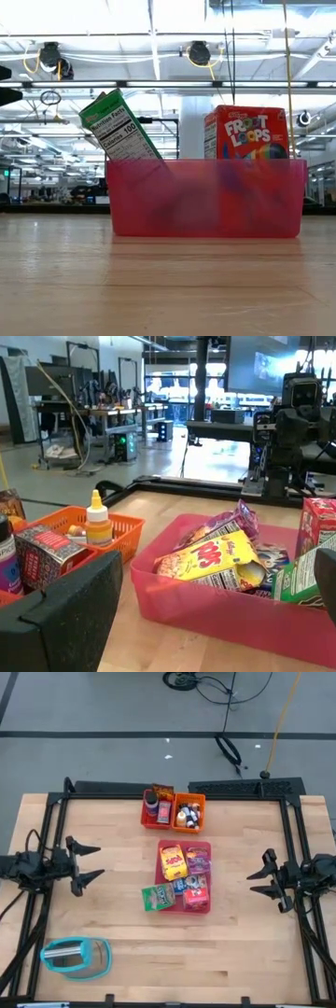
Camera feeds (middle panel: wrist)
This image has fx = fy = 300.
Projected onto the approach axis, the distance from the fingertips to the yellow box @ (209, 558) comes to 20.0 centimetres.
